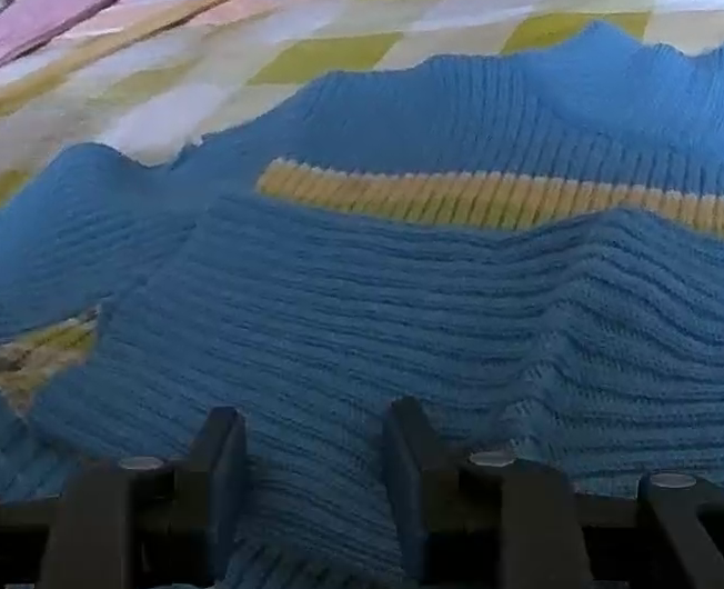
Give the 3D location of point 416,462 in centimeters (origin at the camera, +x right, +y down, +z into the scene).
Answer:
(0.7, 2.1, 10.4)

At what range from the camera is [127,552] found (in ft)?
0.24

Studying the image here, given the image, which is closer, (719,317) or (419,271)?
(719,317)

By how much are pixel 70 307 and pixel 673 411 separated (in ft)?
0.53

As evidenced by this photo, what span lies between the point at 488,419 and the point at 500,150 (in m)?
0.11

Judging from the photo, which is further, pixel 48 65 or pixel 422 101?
pixel 48 65

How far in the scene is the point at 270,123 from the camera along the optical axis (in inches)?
11.00

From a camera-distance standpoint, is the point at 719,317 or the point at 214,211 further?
the point at 214,211

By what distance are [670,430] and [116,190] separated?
7.60 inches

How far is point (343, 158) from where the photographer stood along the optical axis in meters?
0.25

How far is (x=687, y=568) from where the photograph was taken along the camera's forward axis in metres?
0.07

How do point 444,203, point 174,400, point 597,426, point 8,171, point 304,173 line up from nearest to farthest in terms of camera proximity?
point 597,426
point 174,400
point 444,203
point 304,173
point 8,171

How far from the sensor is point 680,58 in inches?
9.48

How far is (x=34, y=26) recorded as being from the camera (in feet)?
1.88

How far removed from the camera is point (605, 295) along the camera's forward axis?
160mm

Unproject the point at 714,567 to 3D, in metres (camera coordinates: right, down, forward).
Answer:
(0.034, 0.026, 0.071)

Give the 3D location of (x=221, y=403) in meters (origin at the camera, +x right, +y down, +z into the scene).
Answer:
(-0.030, 0.024, 0.176)

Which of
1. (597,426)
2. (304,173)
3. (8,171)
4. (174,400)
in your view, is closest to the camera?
(597,426)

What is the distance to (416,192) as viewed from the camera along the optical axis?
23.2cm

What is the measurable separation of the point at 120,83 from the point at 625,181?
0.994 feet

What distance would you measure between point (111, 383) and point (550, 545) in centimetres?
13.7

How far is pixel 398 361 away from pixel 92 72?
369mm

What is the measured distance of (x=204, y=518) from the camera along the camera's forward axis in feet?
0.30
